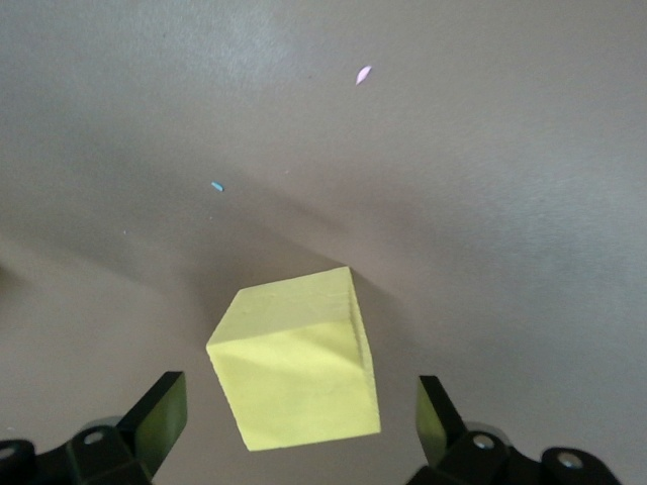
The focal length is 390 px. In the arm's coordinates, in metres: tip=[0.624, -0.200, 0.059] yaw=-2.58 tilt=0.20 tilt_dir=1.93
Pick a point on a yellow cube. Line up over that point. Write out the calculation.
Yellow cube: pixel (299, 370)
Going straight down, the gripper lands at: (303, 384)
Gap right in the image ≈ -0.002 m
Gap up in the image ≈ 0.007 m
Image right, in the arm's axes = (cos(yaw), sin(yaw)) = (cos(-2.58), sin(-2.58)) = (-0.846, -0.533)
Image up, in the arm's axes = (-sin(yaw), cos(yaw)) = (0.533, -0.846)
Move = gap right × image right + gap up × image up = -0.002 × (-0.846, -0.533) + 0.007 × (0.533, -0.846) = (0.005, -0.005) m
New position = tip + move = (0.624, -0.200) + (0.005, -0.005) = (0.629, -0.205) m
Distance to move = √(0.005² + (-0.005)²) = 0.007 m
Lined up already (within 0.02 m)? 0.007 < 0.02, so yes
